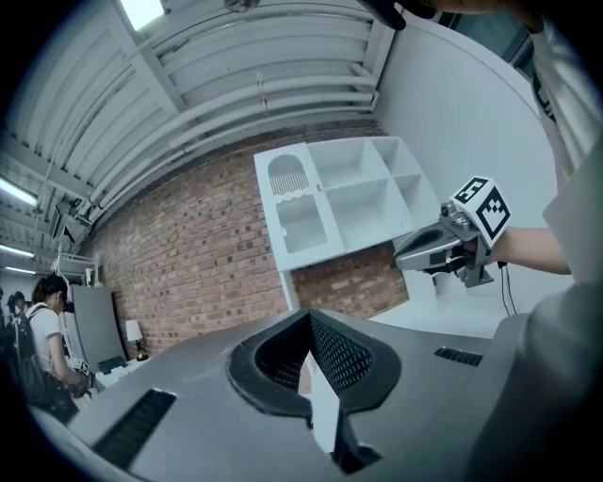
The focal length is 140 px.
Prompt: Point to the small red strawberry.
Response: I don't see a small red strawberry.

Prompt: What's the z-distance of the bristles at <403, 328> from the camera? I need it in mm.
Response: I don't see the bristles anywhere in the frame.

Prompt: What's the camera's distance to the spot at <388, 247>? I need it in mm.
Response: Roughly 925 mm

Prompt: Say which is more distant from the camera: the spot at <184, 179> or the spot at <334, 200>.
Response: The spot at <184, 179>

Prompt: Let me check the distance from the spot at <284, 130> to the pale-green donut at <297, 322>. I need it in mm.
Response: I can't tell, because I don't see any pale-green donut.

Prompt: Is there a brick wall in view? Yes or no?
Response: Yes

